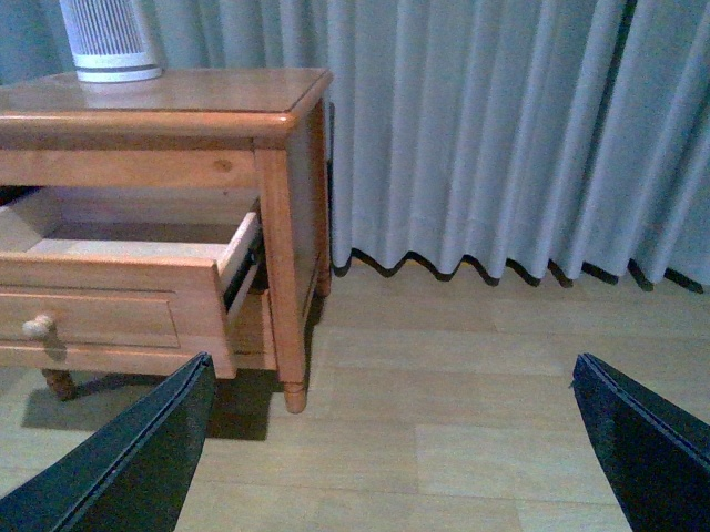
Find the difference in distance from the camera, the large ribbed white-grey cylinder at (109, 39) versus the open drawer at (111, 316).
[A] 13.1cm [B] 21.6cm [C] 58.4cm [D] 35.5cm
B
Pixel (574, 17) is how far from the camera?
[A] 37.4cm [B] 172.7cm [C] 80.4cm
C
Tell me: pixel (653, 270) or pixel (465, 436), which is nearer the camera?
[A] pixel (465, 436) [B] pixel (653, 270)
A
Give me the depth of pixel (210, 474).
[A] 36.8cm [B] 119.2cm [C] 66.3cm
C
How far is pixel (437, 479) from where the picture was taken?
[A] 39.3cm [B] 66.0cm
B
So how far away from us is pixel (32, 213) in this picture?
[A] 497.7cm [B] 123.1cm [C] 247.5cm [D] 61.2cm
D
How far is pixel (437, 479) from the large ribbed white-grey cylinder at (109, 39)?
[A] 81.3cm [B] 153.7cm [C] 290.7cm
A
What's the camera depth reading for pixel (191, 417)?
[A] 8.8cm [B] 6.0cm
A
